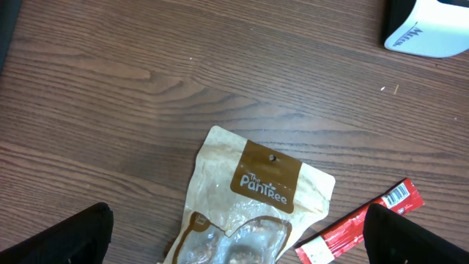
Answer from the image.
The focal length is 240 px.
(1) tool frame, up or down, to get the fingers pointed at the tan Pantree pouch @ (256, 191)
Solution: Shift down.
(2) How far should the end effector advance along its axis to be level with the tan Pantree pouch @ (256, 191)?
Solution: Estimated 12.4 centimetres.
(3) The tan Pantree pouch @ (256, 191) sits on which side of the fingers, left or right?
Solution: Pretty sure it's right.
